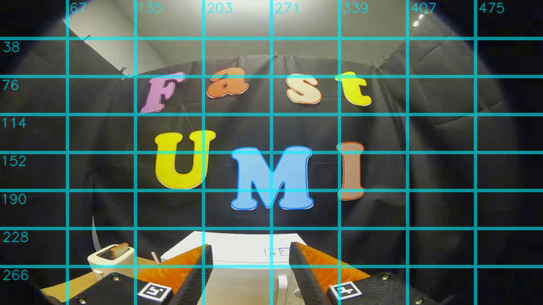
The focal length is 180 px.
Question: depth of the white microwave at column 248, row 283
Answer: I'd say 0.309 m.

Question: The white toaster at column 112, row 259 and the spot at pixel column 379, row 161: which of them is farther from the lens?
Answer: The farther one is the spot at pixel column 379, row 161.

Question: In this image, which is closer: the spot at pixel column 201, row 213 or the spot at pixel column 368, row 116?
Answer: The spot at pixel column 201, row 213 is closer.

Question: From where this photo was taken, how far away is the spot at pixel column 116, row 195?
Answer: The camera is 0.648 m from the spot at pixel column 116, row 195.

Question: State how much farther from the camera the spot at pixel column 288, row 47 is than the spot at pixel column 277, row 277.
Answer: It's 1.366 m deeper.

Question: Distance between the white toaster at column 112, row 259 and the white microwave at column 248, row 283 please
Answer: Around 0.458 m.

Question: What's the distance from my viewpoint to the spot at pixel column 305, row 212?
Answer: Maybe 0.707 m.

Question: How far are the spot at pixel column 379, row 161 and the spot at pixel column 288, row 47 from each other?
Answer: Close to 1.667 m.

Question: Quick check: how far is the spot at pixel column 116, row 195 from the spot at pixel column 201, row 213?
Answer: About 0.491 m.

